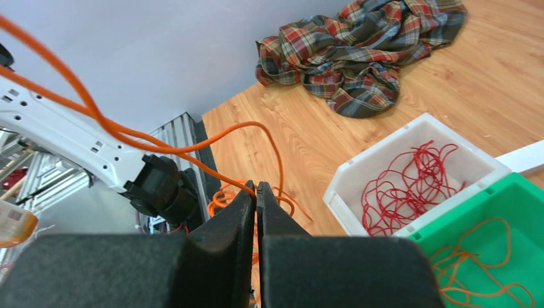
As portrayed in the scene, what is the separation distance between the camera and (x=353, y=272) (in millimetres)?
31

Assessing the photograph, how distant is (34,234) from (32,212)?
0.11m

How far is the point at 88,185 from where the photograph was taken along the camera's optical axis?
0.72 meters

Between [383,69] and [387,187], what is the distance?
0.755ft

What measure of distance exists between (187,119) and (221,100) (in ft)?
0.35

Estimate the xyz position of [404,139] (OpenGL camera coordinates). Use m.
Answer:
(0.184, 0.017, -0.374)

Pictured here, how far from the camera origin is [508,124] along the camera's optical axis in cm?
39.8

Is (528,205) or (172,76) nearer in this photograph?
(528,205)

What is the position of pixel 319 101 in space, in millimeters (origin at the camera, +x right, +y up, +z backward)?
(105, 107, -576)

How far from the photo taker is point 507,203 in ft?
0.98

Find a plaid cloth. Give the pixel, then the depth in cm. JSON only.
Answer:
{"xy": [360, 58], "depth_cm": 50.7}

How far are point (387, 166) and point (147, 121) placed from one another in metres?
0.60

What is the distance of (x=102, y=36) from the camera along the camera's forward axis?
570 mm

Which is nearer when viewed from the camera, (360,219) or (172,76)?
(360,219)

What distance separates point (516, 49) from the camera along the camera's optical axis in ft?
1.53

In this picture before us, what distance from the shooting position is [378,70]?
1.667 ft

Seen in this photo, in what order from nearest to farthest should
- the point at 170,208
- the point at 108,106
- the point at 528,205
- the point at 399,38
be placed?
1. the point at 528,205
2. the point at 170,208
3. the point at 399,38
4. the point at 108,106

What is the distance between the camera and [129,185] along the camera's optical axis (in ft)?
1.31

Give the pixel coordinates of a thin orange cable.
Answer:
(97, 117)
